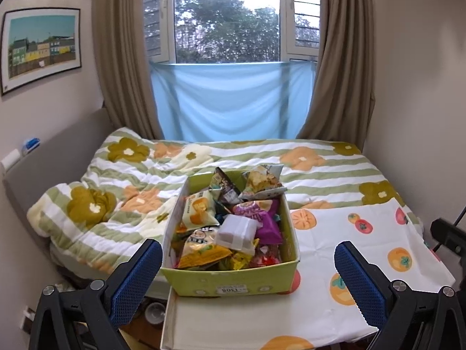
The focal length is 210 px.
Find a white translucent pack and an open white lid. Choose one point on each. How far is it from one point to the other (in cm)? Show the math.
White translucent pack: pixel (238, 231), depth: about 35.4 cm
Open white lid: pixel (196, 333), depth: about 29.1 cm
Difference in the image plane: about 20.2 cm
Depth difference = 35.4 - 29.1 = 6.3 cm
Distance = sqrt(difference in the image plane^2 + depth difference^2) = sqrt(20.2^2 + 6.3^2) = 21.2 cm
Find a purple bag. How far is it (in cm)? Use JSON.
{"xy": [264, 218], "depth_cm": 42.4}
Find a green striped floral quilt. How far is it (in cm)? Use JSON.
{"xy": [116, 199], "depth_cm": 85.6}
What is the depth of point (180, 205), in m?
0.474
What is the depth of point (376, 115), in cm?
124.9
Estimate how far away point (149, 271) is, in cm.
9.1
